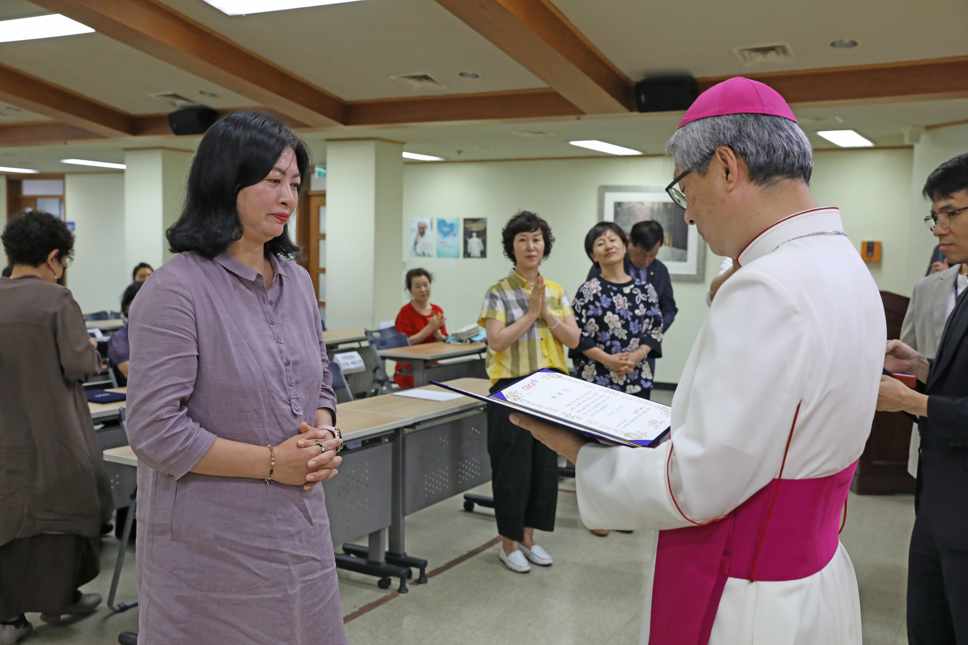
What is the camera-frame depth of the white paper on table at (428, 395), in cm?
417.6
